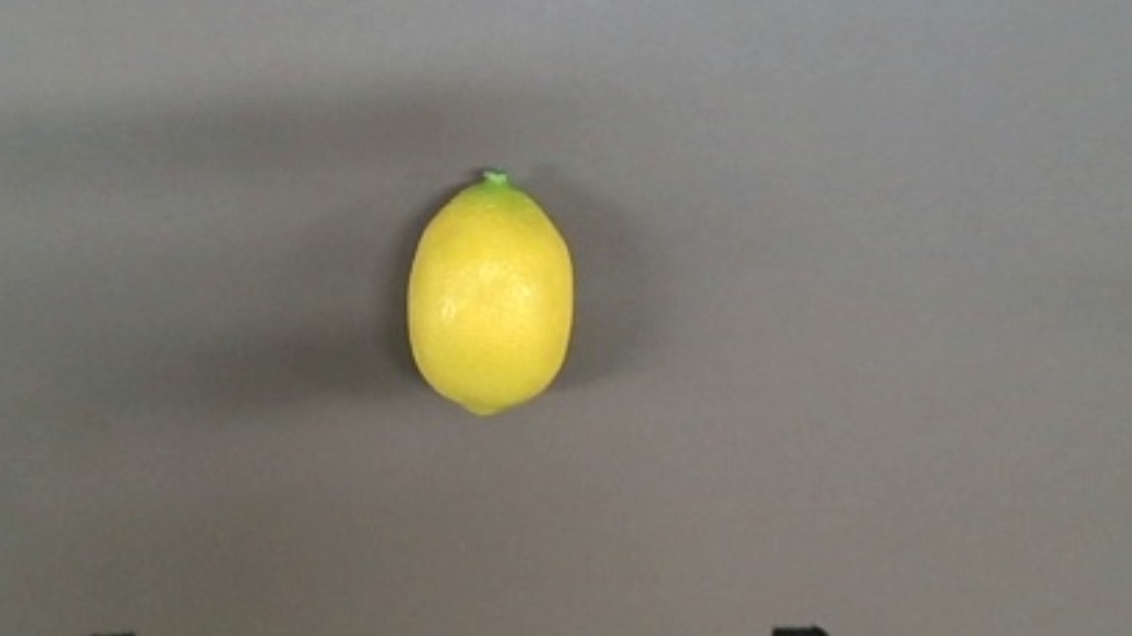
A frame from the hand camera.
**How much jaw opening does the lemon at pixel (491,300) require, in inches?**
It's about 2.4 inches across.

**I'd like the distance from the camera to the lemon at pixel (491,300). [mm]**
375 millimetres from the camera.

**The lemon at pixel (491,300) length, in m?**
Maybe 0.091 metres.

